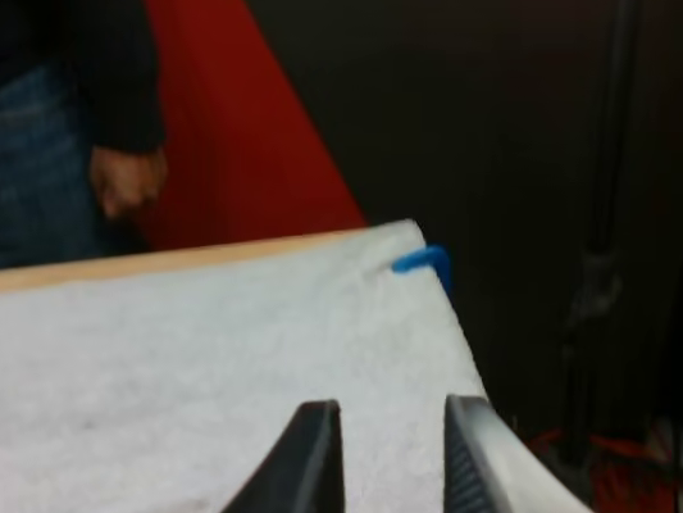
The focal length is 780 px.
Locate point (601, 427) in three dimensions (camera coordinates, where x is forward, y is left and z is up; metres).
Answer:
(1.324, -0.444, -0.293)

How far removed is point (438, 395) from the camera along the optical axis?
1.914 feet

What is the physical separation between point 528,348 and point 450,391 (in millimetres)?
660

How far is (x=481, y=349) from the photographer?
1199 mm

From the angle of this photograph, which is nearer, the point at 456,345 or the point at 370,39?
the point at 456,345

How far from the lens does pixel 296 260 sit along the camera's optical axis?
750mm

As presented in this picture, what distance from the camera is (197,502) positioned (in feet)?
1.680

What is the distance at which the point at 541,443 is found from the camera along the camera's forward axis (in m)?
1.337

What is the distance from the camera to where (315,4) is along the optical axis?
867 millimetres

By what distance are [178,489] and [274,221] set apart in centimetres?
53.8

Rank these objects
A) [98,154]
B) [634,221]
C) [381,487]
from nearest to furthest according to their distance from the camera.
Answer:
[381,487], [98,154], [634,221]

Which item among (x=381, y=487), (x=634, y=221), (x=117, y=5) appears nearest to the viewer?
(x=381, y=487)

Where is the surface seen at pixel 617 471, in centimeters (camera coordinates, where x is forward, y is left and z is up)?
(131.5, -46.8, -36.5)

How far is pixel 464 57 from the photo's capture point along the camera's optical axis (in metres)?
0.924

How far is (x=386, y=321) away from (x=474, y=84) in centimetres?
40.4

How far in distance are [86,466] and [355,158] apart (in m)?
0.550

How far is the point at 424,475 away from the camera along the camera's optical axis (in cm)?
51.9

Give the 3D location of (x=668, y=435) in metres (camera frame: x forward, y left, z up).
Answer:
(1.356, -0.572, -0.313)

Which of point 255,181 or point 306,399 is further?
point 255,181

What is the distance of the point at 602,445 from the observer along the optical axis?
4.231 ft

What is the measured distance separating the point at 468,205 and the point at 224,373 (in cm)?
52.9

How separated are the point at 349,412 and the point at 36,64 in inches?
18.57

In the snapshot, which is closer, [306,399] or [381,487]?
[381,487]
